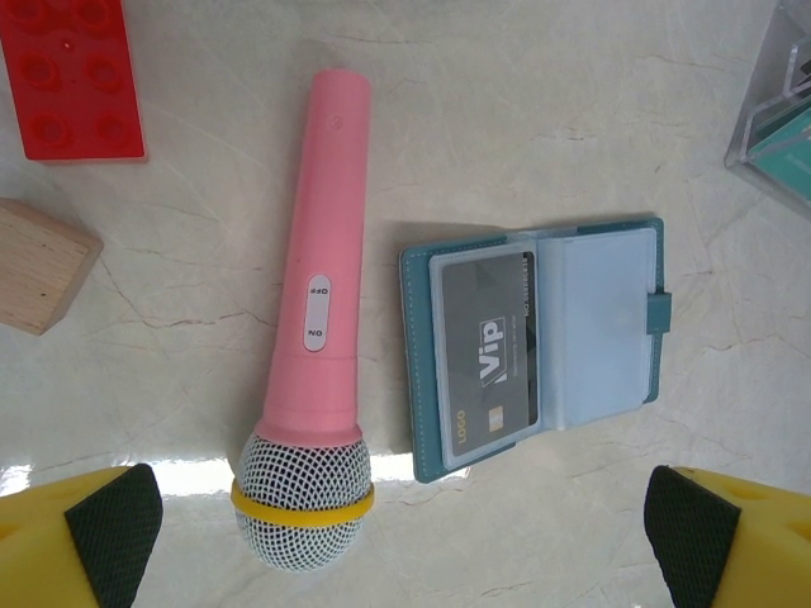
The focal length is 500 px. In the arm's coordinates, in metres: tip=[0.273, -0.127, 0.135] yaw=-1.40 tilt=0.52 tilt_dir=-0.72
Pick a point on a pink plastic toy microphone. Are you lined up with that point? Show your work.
Pink plastic toy microphone: at (323, 367)
Spot straight below the gripper: (298, 379)
Offset right in the picture ≈ 0.009 m
Offset up in the picture ≈ 0.003 m
Picture right, in the arm's axes = (cos(yaw), sin(yaw)) = (cos(-1.40), sin(-1.40)) = (0.170, -0.985)
Picture up, in the arm's axes = (-sin(yaw), cos(yaw)) = (0.985, 0.170)
Move = offset right × picture right + offset up × picture up = 0.009 × (0.170, -0.985) + 0.003 × (0.985, 0.170) = (0.004, -0.008) m
Target = tip + move = (0.273, -0.127) + (0.004, -0.008) = (0.277, -0.135) m
Distance to move = √(0.004² + (-0.008)²) = 0.009 m
Lined up (within 0.02 m)? 0.009 < 0.02, so yes
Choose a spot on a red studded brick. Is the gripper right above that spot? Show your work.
Red studded brick: at (70, 76)
Spot straight below the gripper: (298, 379)
Offset right in the picture ≈ -0.061 m
Offset up in the picture ≈ 0.095 m
Picture right, in the arm's axes = (cos(yaw), sin(yaw)) = (cos(-1.40), sin(-1.40)) = (0.170, -0.985)
Picture up, in the arm's axes = (-sin(yaw), cos(yaw)) = (0.985, 0.170)
Move = offset right × picture right + offset up × picture up = -0.061 × (0.170, -0.985) + 0.095 × (0.985, 0.170) = (0.083, 0.076) m
Target = tip + move = (0.273, -0.127) + (0.083, 0.076) = (0.356, -0.051) m
Distance to move = √(0.083² + 0.076²) = 0.113 m
Lined up (within 0.02 m)? 0.113 ≥ 0.02, so no
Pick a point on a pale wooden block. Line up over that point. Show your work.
Pale wooden block: at (38, 264)
Spot straight below the gripper: (298, 379)
Offset right in the picture ≈ -0.072 m
Offset up in the picture ≈ 0.041 m
Picture right, in the arm's axes = (cos(yaw), sin(yaw)) = (cos(-1.40), sin(-1.40)) = (0.170, -0.985)
Picture up, in the arm's axes = (-sin(yaw), cos(yaw)) = (0.985, 0.170)
Move = offset right × picture right + offset up × picture up = -0.072 × (0.170, -0.985) + 0.041 × (0.985, 0.170) = (0.028, 0.078) m
Target = tip + move = (0.273, -0.127) + (0.028, 0.078) = (0.301, -0.049) m
Distance to move = √(0.028² + 0.078²) = 0.083 m
Lined up already (within 0.02 m)? 0.083 ≥ 0.02, so no
